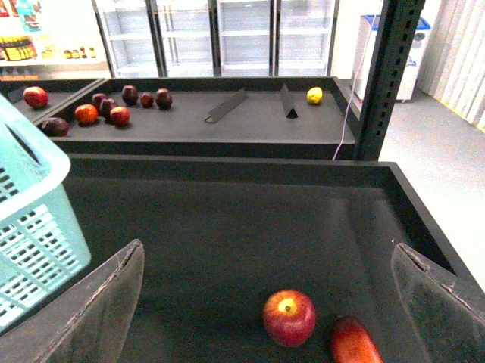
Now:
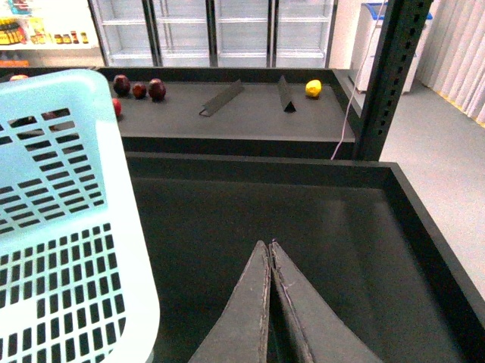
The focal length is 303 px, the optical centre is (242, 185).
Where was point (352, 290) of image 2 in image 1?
[353, 280]
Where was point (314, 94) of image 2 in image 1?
[316, 100]
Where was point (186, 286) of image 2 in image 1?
[194, 278]
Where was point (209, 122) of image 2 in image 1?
[214, 128]
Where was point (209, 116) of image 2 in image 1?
[214, 123]
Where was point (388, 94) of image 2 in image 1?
[384, 96]
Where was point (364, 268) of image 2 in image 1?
[364, 261]
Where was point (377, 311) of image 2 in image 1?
[377, 299]
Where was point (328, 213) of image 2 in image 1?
[330, 211]
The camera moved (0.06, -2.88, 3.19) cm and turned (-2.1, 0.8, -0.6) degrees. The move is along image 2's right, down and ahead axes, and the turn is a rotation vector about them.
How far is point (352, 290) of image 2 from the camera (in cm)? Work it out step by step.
In image 1: (353, 280)
Lens distortion: small
Without the rotation = (353, 280) rotated by (2.1, -0.8, 0.6) degrees = (346, 269)
Parallax in y = 269 - 290 = -21 px
Pixels from centre = 269 - 185 = 84 px
Depth = (focal length * move down - pixels from centre * move ahead) / parallax = (303 * (-2.88) - 84 * 3.19) / (-21) = (-872.64 - 267.96) / (-21) = -1140.6 / (-21) = 54.3 cm
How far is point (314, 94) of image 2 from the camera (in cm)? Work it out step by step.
In image 1: (316, 100)
Lens distortion: small
Without the rotation = (316, 100) rotated by (2.1, -0.8, 0.6) degrees = (313, 89)
Parallax in y = 89 - 94 = -5 px, too small to triangulate
Depth by eye ~ 129.8 cm
